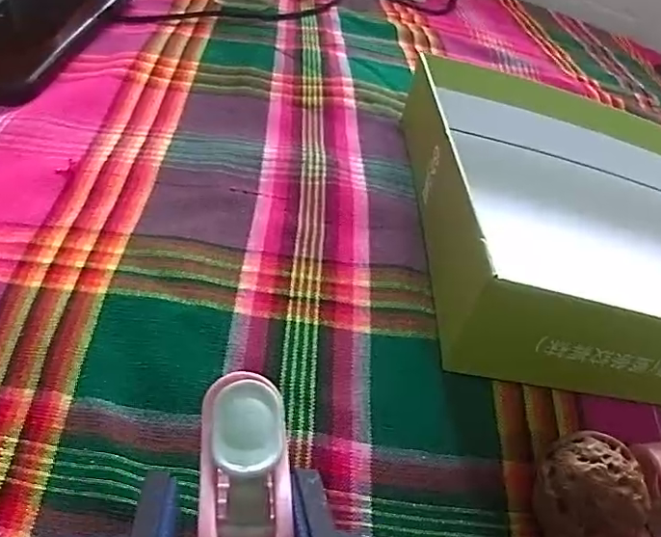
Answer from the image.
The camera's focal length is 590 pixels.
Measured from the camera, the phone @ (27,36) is 261mm away.
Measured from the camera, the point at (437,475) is 140mm away.
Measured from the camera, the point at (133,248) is 176mm away.
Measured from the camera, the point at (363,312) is 174mm away.
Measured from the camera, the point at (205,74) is 272mm away.
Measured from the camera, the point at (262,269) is 180mm away.
